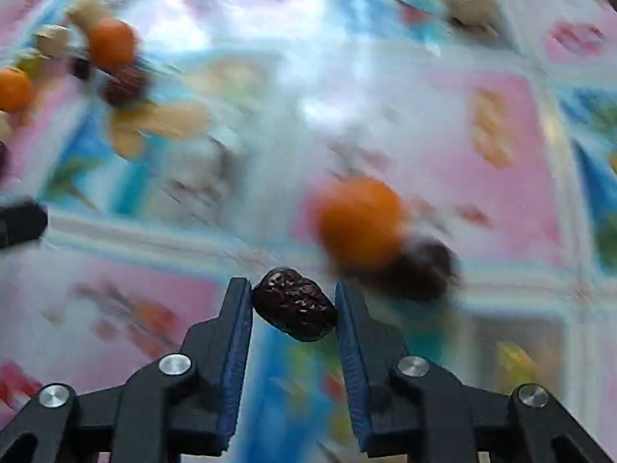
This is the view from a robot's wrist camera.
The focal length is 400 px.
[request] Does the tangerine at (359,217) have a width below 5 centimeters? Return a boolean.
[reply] true
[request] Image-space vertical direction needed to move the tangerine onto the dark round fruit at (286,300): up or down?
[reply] down
